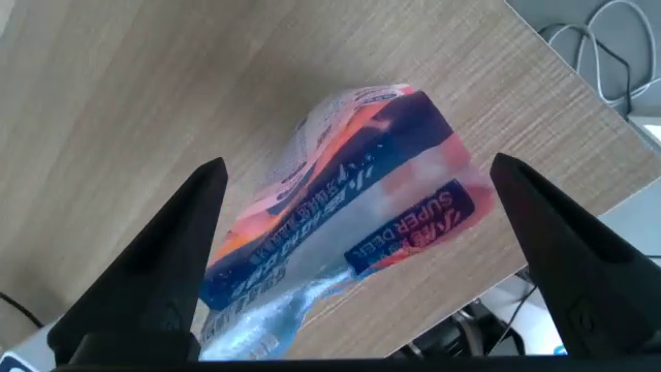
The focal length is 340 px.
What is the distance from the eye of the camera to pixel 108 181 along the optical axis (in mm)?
342

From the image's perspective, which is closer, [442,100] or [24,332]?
[442,100]

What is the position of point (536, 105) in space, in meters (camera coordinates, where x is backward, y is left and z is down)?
(-0.230, -0.142, -0.054)

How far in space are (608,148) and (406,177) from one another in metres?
0.205

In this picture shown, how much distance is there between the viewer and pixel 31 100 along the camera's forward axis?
0.350 meters

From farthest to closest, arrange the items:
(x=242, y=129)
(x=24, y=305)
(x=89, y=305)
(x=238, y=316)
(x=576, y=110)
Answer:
(x=24, y=305) → (x=242, y=129) → (x=576, y=110) → (x=238, y=316) → (x=89, y=305)

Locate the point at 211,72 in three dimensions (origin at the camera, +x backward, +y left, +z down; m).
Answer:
(-0.286, 0.101, -0.095)

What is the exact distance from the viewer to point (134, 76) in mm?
308

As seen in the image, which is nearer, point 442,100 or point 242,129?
point 442,100

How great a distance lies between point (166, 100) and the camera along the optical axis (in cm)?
30.3

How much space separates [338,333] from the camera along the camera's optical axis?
1.010ft

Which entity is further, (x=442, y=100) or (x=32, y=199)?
(x=32, y=199)

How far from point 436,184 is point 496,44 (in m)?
0.181

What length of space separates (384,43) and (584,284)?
211 mm

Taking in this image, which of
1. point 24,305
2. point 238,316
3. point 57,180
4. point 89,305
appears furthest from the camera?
point 24,305

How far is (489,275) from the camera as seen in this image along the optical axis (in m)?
0.259

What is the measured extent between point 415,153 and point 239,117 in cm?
21.6

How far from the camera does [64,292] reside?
0.398 meters

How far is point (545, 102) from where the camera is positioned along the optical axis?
8.97 inches

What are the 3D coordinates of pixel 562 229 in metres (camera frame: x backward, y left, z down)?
(-0.083, -0.058, 0.011)

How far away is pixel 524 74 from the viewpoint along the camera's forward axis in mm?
227

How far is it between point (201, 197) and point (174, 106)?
238 millimetres

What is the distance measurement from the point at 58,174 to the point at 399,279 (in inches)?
14.63
